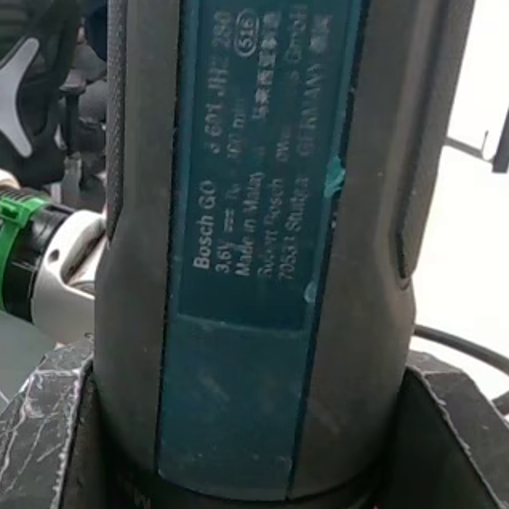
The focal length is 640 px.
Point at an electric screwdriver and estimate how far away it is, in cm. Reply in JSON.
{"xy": [290, 37], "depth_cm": 5.6}
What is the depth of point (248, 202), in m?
0.06
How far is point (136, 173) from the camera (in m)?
0.06
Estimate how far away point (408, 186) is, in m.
0.06
